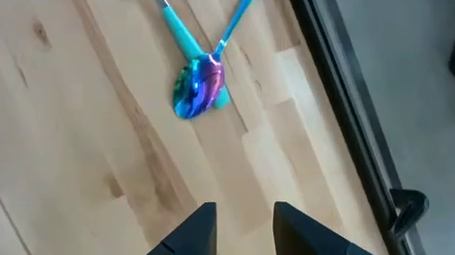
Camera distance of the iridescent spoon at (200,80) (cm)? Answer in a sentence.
From where the picture was taken, the iridescent spoon at (200,80) is about 31.5 centimetres away.

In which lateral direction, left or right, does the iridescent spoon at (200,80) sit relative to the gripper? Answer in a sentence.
From the hand's current position, the iridescent spoon at (200,80) is to the left.

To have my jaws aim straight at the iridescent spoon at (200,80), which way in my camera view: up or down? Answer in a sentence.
To line up on the iridescent spoon at (200,80), the camera view shows the gripper should go up.

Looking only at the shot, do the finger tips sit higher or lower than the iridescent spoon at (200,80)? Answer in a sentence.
In the shot, the finger tips appear lower than the iridescent spoon at (200,80).

